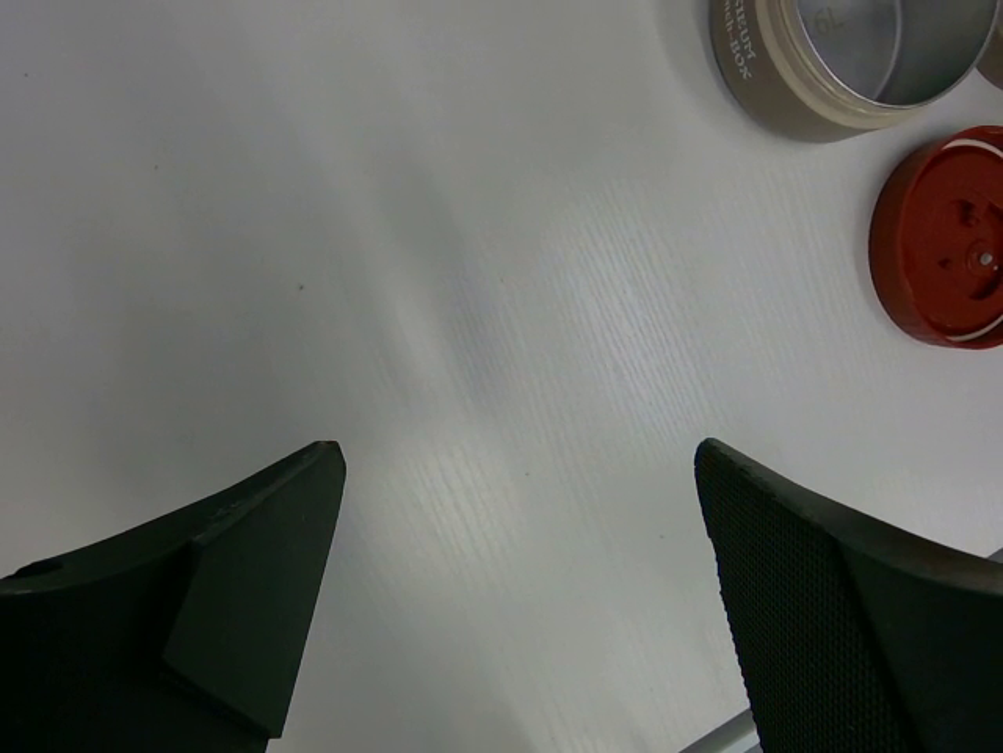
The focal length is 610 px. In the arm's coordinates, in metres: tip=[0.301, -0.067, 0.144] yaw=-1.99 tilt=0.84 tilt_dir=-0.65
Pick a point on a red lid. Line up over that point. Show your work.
Red lid: pixel (937, 212)
Spot straight below the gripper: (445, 403)
Offset right in the picture ≈ 0.265 m
Offset up in the picture ≈ 0.095 m
Picture right, in the arm's axes = (cos(yaw), sin(yaw)) = (cos(-1.99), sin(-1.99)) = (-0.407, -0.913)
Picture up, in the arm's axes = (-sin(yaw), cos(yaw)) = (0.913, -0.407)
Move = offset right · picture right + offset up · picture up = 0.265 · (-0.407, -0.913) + 0.095 · (0.913, -0.407) = (-0.021, -0.281) m
New position = tip + move = (0.301, -0.067) + (-0.021, -0.281) = (0.280, -0.348) m
Distance to move = √((-0.021)² + (-0.281)²) = 0.282 m
Already lined up (within 0.02 m)? 0.282 ≥ 0.02, so no
